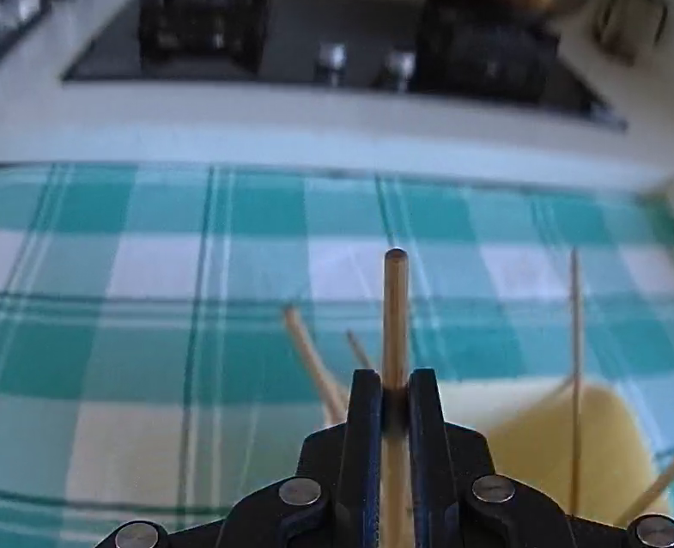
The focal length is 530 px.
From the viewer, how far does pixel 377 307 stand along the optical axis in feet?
1.456

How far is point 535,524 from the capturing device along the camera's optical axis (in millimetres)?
67

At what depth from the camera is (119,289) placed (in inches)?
16.58

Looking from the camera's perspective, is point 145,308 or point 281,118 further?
point 281,118

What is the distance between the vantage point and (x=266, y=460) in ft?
1.102

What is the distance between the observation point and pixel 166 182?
51.7cm

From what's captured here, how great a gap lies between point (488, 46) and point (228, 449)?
25.65 inches

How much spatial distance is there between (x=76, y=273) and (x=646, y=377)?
516 millimetres

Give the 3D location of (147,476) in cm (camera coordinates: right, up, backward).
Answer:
(-12.6, -13.2, -31.4)

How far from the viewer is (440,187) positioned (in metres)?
0.569

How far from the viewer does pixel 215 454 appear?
1.095ft

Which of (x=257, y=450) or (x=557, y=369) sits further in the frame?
(x=557, y=369)

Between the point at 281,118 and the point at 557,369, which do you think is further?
the point at 281,118

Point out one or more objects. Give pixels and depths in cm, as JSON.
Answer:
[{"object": "cloth", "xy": [48, 334], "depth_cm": 37.7}, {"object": "wooden chopstick", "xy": [393, 316], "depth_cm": 13.9}, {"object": "cream utensil holder", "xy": [610, 448], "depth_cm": 24.4}]

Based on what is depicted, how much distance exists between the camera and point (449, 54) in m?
0.715

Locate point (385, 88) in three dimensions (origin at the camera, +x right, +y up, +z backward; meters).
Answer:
(0.057, 0.226, -0.616)

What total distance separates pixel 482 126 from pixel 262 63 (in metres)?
0.282

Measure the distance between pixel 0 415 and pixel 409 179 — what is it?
18.07 inches
